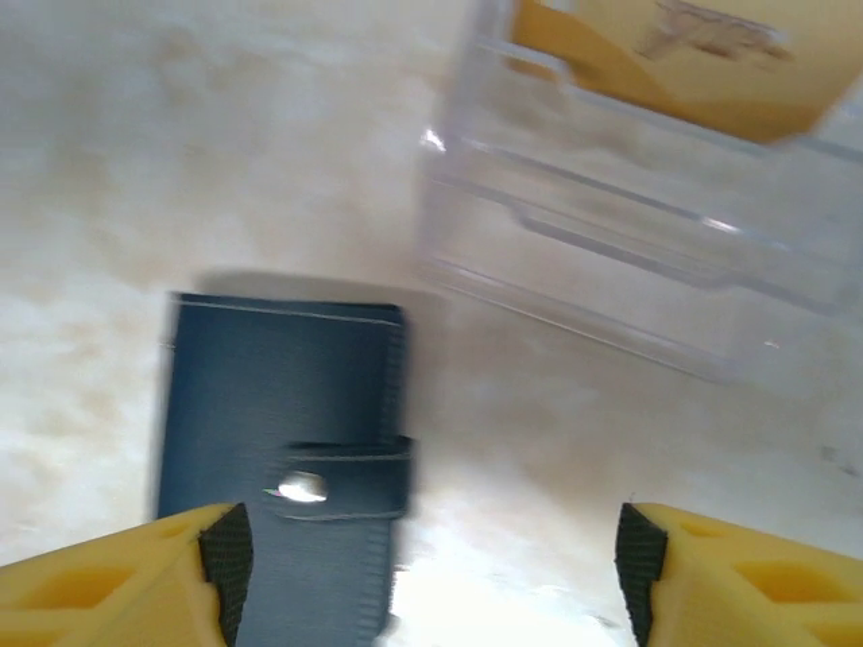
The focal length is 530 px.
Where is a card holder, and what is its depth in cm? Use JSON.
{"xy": [283, 411], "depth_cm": 15.5}
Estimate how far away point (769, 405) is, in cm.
16.2
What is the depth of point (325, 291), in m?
0.175
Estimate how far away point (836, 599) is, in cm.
6.3
